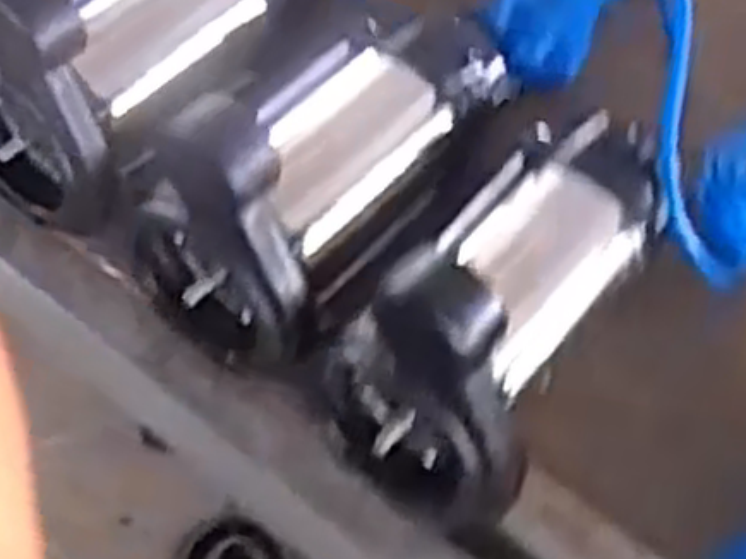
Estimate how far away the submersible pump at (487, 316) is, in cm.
66.6
